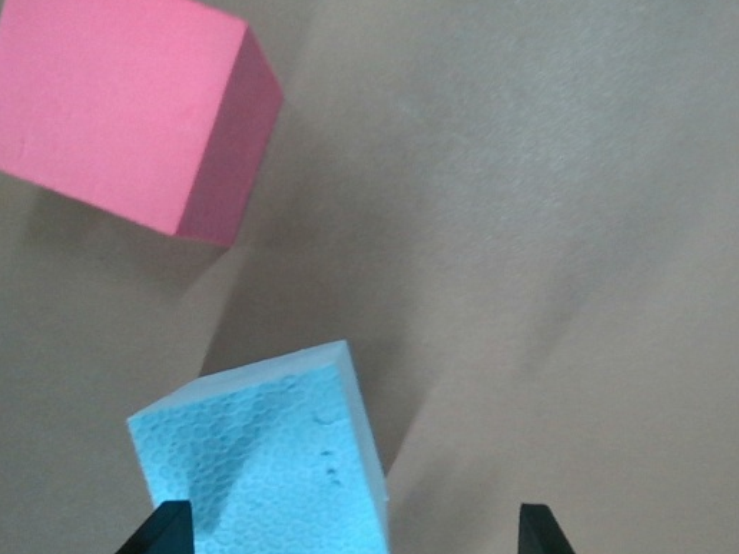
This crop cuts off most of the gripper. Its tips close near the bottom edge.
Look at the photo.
the light blue block seen at (264, 444) observed depth: 152 mm
distance from camera to the pink block seen at (131, 98): 144 mm
L/R of the light blue block seen at (264, 444) w.r.t. gripper: left
the pink block seen at (131, 98) L-R distance from jaws: left 58 mm
Image vertical correction to aim the jaws at the light blue block seen at (264, 444): up
